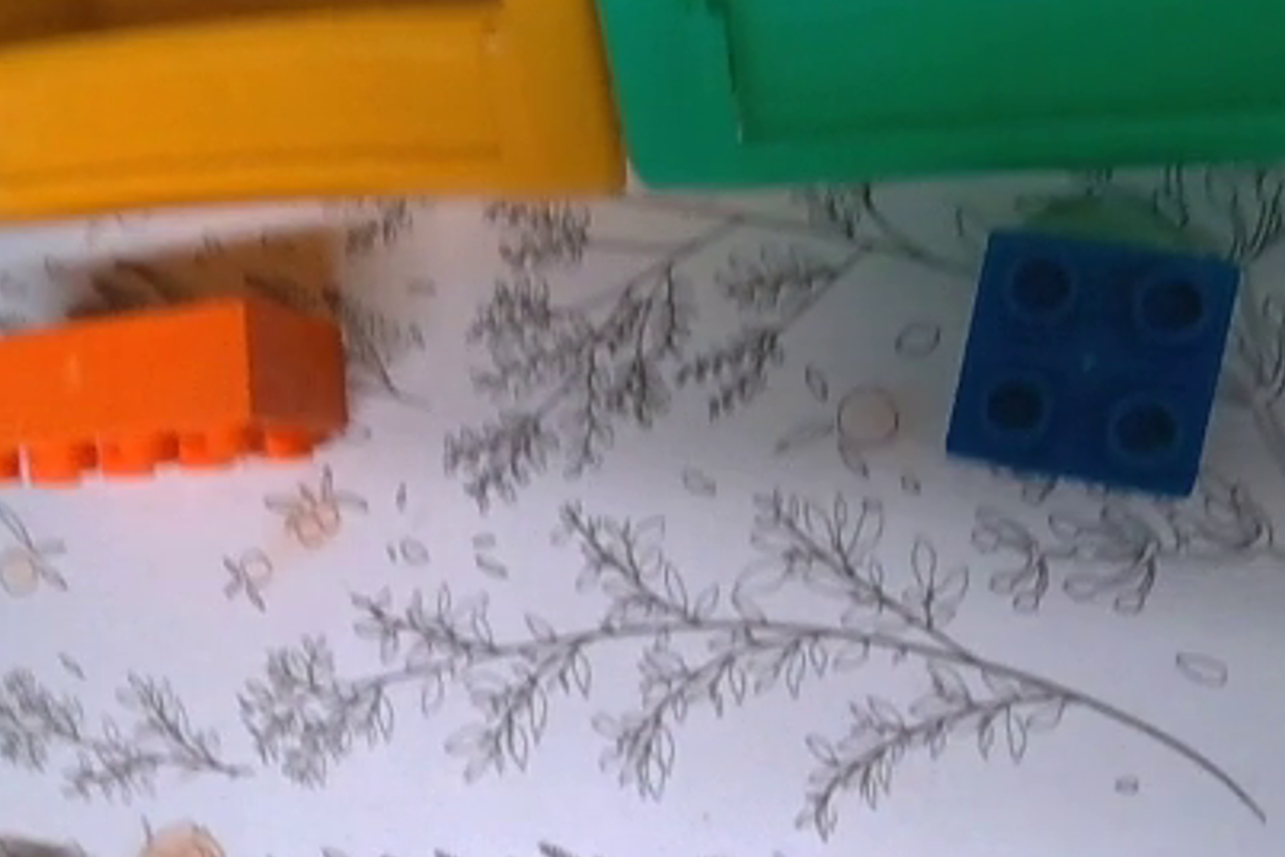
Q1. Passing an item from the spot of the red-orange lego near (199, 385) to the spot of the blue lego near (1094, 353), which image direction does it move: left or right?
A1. right

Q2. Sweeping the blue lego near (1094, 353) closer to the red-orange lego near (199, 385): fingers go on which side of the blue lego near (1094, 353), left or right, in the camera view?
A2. right

